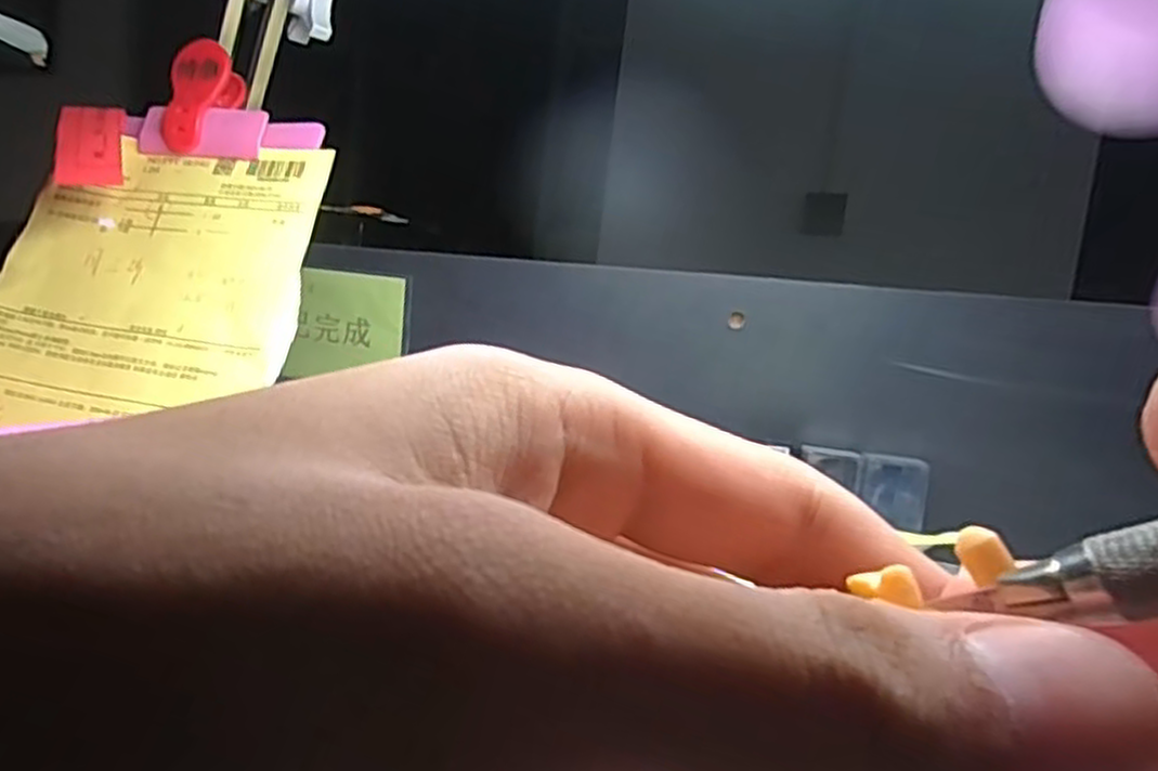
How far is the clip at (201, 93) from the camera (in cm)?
42.1
